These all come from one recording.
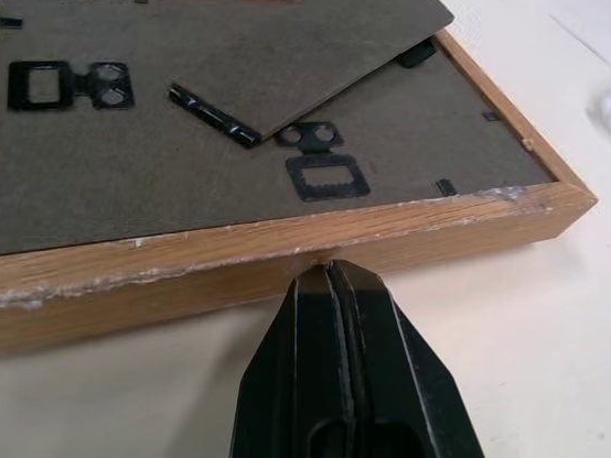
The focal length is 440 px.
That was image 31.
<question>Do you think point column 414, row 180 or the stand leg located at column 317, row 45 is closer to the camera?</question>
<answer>Point column 414, row 180.</answer>
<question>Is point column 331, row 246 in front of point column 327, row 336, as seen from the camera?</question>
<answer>Nope.</answer>
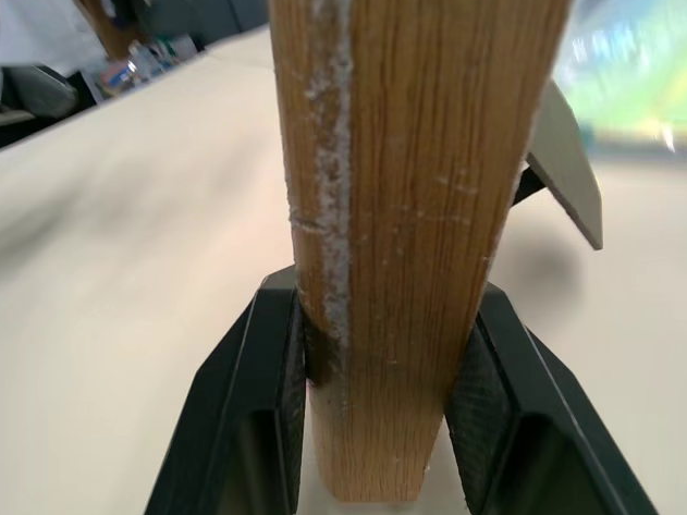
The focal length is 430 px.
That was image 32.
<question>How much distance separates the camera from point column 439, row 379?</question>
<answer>About 7.3 cm.</answer>
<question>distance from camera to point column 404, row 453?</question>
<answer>About 9.0 cm.</answer>
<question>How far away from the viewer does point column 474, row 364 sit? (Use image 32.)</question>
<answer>About 6.6 cm.</answer>
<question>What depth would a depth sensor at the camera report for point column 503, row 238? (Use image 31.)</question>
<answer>About 13.2 cm.</answer>
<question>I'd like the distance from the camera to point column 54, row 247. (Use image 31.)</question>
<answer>About 8.2 cm.</answer>
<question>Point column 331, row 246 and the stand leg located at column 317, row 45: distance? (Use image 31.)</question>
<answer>About 8.4 cm.</answer>
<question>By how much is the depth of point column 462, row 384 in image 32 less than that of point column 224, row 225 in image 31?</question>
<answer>2.7 cm.</answer>
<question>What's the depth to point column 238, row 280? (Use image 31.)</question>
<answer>About 8.9 cm.</answer>
